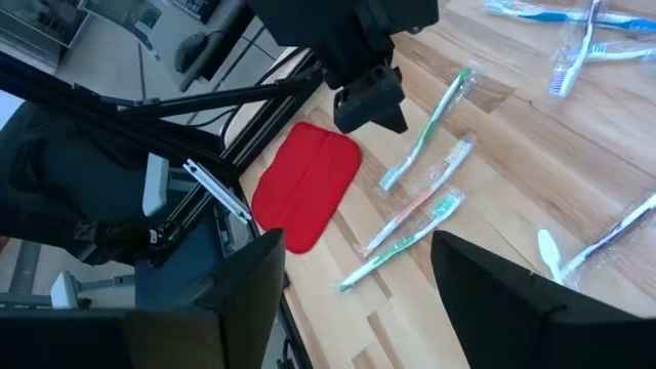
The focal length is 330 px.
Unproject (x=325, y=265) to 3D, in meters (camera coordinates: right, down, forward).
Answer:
(-0.003, 0.110, 0.458)

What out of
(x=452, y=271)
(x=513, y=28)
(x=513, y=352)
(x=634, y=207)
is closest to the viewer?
(x=513, y=352)

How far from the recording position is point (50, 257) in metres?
3.016

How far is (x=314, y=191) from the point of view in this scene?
1.698 feet

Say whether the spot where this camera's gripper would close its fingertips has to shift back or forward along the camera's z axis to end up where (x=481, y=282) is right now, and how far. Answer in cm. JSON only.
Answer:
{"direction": "back", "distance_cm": 3.2}

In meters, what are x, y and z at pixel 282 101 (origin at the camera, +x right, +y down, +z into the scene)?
(-0.088, -0.161, 0.639)

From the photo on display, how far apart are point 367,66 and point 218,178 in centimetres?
43.9

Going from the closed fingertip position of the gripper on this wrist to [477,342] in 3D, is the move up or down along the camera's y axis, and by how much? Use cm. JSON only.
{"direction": "down", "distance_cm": 1.9}

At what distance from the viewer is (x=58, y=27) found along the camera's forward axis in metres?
4.808

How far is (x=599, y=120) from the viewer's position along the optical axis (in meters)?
0.316

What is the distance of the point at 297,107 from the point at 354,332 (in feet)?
1.307

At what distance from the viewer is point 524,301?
0.063m

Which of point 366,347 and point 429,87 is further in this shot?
point 429,87

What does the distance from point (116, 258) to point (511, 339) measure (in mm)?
763

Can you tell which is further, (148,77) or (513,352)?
(148,77)

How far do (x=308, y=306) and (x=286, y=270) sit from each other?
7.1cm

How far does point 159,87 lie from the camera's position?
129.77 inches

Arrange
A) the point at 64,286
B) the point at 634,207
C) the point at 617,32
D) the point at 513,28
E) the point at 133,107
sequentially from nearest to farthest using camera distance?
1. the point at 634,207
2. the point at 617,32
3. the point at 513,28
4. the point at 133,107
5. the point at 64,286

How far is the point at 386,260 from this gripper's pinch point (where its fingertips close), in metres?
0.309

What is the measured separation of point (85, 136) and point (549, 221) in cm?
127.5

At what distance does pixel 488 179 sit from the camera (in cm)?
36.2

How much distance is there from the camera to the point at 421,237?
15.19 inches

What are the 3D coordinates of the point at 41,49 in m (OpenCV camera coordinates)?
(-4.166, -1.981, 4.788)

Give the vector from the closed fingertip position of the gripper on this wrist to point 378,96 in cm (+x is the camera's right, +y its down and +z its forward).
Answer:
(2.6, -8.2, 12.9)

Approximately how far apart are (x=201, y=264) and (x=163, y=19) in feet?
2.841

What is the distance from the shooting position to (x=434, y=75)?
1.491ft

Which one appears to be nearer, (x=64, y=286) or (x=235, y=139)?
(x=235, y=139)
